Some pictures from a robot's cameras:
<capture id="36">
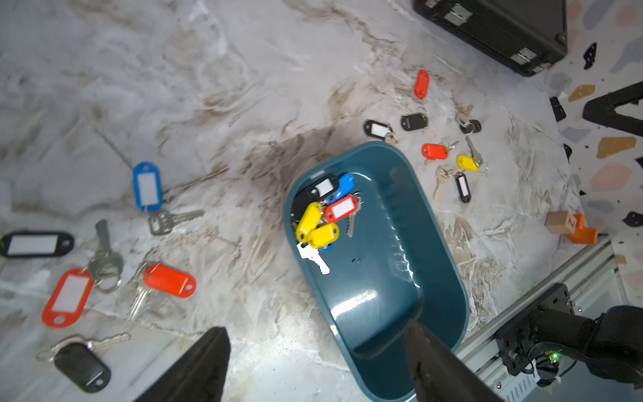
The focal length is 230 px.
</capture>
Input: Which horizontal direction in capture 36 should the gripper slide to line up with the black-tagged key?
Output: Left.
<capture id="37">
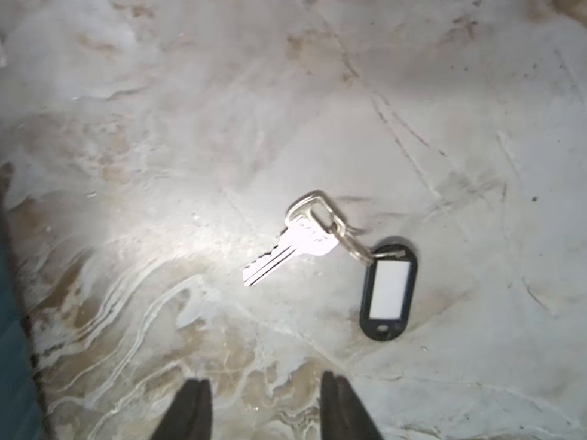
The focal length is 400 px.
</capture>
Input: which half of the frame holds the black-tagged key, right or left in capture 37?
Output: Right.
